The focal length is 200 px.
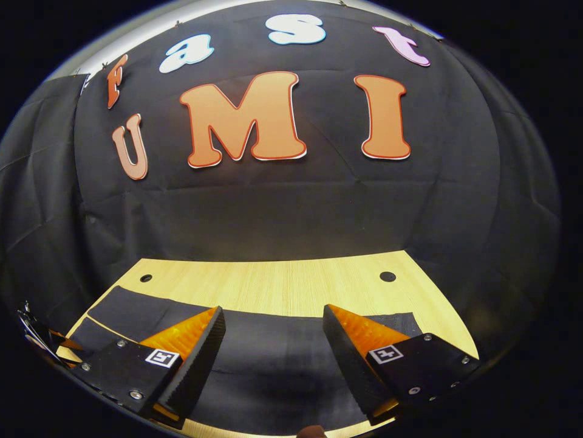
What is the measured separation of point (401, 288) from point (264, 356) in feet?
1.374

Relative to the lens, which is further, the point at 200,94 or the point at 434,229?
the point at 434,229

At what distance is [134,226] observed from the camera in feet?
2.054

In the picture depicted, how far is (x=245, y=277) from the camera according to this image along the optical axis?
56.0 centimetres

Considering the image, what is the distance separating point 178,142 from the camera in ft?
1.545

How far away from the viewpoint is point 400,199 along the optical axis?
0.552 meters

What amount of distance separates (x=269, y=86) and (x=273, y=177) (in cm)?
28.9

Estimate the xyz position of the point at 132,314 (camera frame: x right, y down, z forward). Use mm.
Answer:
(-424, 296, 331)

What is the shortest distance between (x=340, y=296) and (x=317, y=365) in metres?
0.231

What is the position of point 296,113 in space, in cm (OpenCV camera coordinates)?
(2.1, -30.4, 42.9)

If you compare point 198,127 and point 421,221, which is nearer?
point 198,127

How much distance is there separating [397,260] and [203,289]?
0.654 metres

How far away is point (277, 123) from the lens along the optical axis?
440 mm

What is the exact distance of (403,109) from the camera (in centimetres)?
41.1

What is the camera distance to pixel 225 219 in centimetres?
57.2

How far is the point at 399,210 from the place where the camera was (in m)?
0.572

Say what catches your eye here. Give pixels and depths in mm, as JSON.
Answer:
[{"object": "cloth wall", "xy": [273, 213], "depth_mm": 562}]
